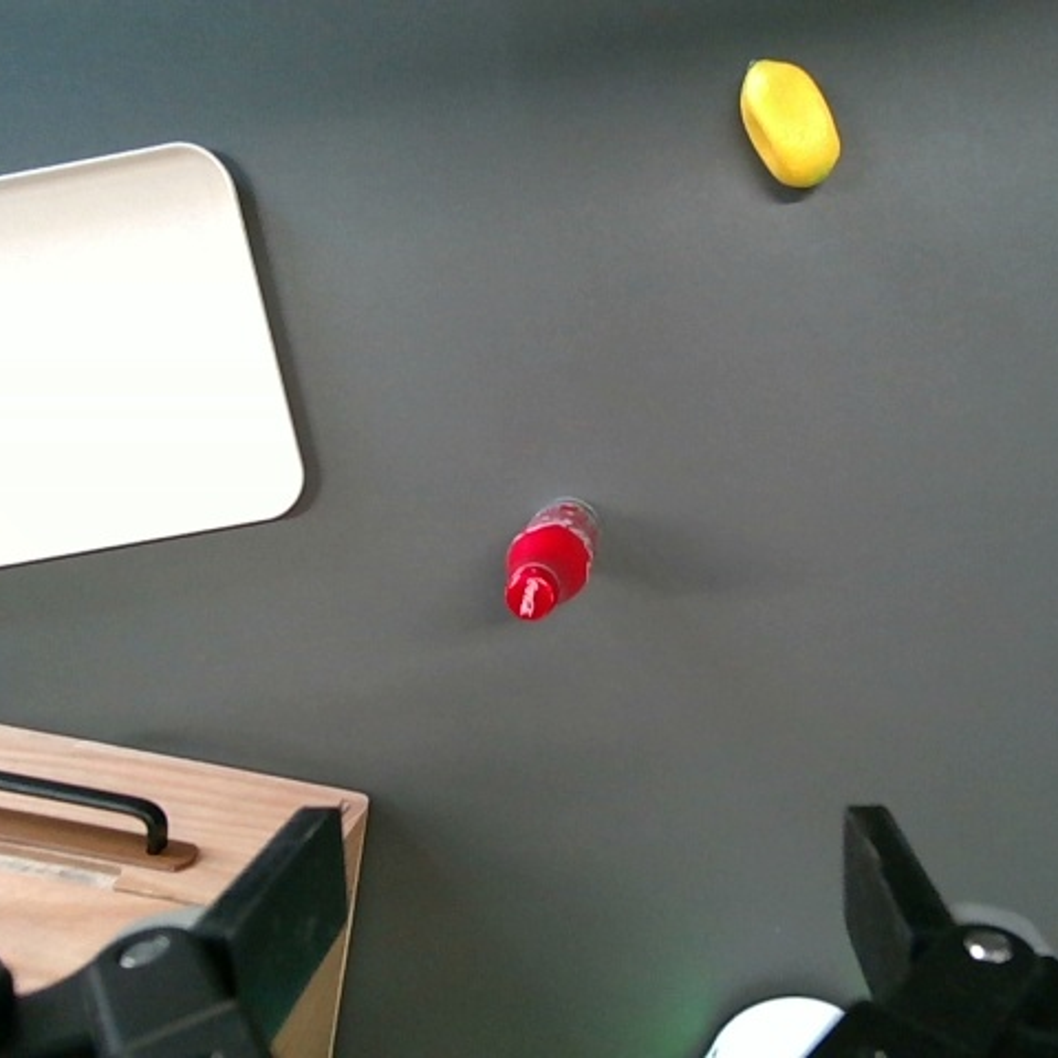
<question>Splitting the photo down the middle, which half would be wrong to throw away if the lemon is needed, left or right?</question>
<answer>right</answer>
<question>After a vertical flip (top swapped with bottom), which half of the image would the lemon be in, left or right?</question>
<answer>right</answer>
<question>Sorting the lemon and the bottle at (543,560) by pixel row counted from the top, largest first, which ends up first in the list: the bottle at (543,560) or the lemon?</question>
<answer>the bottle</answer>
